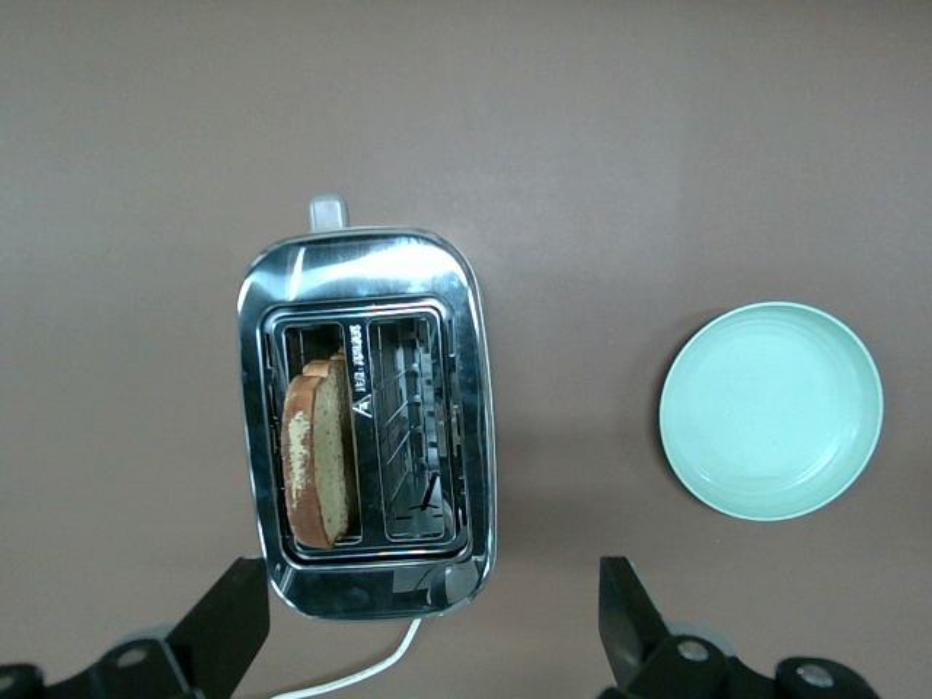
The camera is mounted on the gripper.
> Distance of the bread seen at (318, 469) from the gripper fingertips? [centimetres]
It measures 16.1cm.
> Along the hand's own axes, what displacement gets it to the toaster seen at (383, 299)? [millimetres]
Move 42mm left, 81mm up and 181mm forward.
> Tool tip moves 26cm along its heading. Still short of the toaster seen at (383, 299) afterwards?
No.
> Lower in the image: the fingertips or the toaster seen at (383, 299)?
The fingertips are lower in the image.
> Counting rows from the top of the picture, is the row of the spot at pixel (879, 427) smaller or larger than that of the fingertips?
The row number is smaller for the spot at pixel (879, 427).
